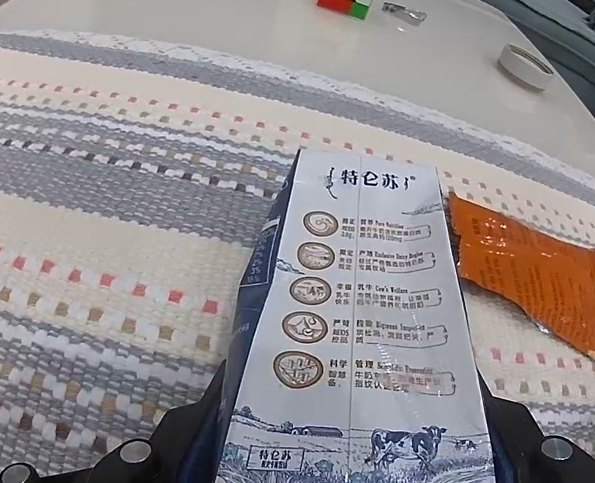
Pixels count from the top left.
### Quick one: depth of the spot at pixel (x=218, y=154)? Answer in inches.
8.0 inches

### Report the depth value at the spot at pixel (x=478, y=437). Answer in inches.
3.1 inches

### What's nearer the camera in this picture, the spot at pixel (x=71, y=61) or the spot at pixel (x=476, y=391)?
The spot at pixel (x=476, y=391)

### What distance is the spot at pixel (x=359, y=304) from the camera at? Answer in inches.
4.3 inches

